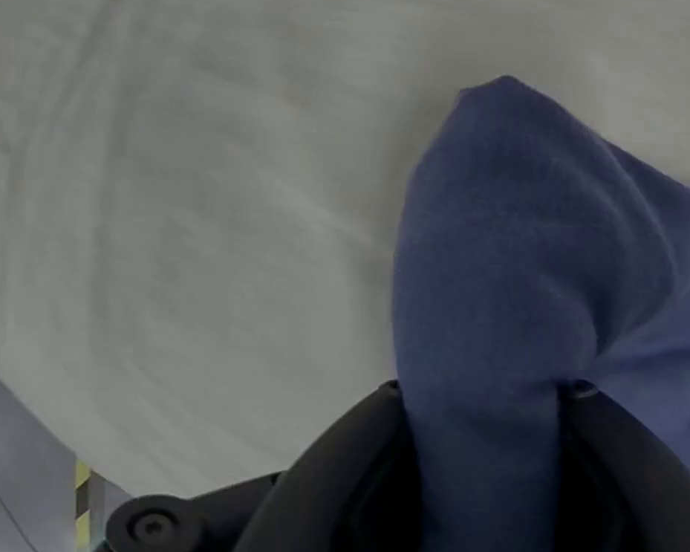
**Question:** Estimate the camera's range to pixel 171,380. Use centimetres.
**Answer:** About 20.5 centimetres from the camera.

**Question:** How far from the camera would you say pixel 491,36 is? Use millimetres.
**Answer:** 183 millimetres from the camera.

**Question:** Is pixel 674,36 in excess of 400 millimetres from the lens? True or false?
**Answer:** false

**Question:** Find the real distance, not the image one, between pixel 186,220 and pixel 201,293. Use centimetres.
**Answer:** It's about 3.7 centimetres.

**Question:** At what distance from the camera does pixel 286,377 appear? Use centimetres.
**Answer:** 19.2 centimetres.

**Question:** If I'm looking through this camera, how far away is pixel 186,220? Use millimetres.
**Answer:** I'd say 209 millimetres.

